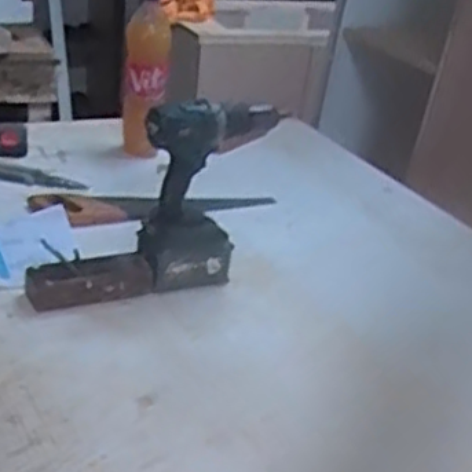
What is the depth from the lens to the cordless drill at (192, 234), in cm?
128.3
